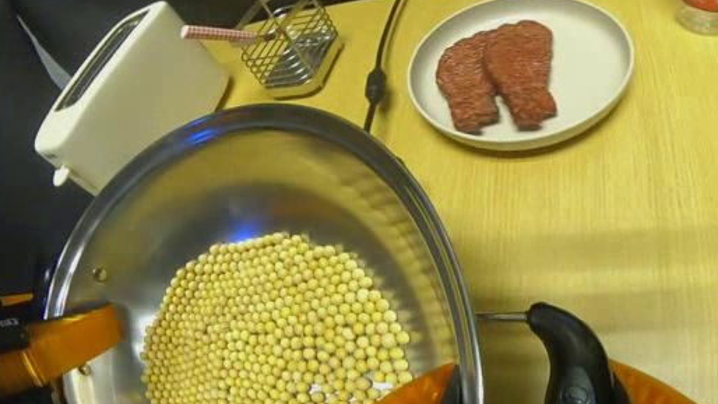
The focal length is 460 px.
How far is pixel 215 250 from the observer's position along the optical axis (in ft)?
0.910

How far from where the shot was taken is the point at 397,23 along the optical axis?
51.3cm

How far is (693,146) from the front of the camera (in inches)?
10.68

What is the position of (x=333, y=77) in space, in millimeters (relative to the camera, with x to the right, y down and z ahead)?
(-36, -157, 496)

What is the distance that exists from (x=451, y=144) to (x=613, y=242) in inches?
6.67

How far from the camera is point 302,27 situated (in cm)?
52.3

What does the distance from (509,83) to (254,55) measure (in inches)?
12.94

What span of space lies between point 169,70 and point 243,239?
0.981 feet

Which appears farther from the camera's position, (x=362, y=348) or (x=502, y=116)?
(x=502, y=116)

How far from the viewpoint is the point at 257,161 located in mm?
239

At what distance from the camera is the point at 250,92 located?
1.783ft

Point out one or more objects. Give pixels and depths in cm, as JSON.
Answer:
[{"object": "pot", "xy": [254, 175], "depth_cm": 24.7}]

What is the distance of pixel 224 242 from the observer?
10.87 inches

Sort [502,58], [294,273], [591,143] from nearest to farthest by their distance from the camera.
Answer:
[294,273]
[591,143]
[502,58]

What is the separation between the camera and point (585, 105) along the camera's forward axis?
32.9 centimetres

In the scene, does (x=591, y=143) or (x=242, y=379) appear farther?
(x=591, y=143)

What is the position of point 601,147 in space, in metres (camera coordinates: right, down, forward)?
(0.188, -0.049, 0.311)

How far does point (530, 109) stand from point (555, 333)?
0.857 ft
